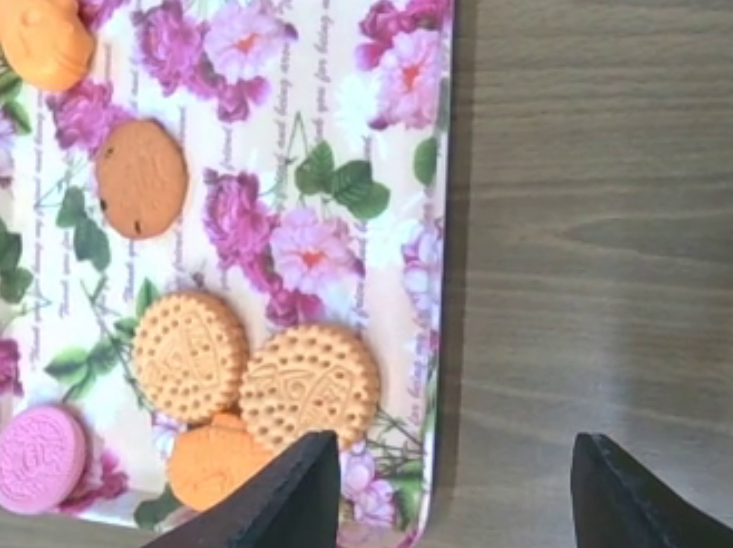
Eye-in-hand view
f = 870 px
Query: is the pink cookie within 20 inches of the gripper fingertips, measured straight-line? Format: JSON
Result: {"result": true}
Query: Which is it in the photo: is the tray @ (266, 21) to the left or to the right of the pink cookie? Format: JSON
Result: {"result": "right"}
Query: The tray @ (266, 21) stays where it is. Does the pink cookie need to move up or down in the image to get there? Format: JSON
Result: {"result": "up"}
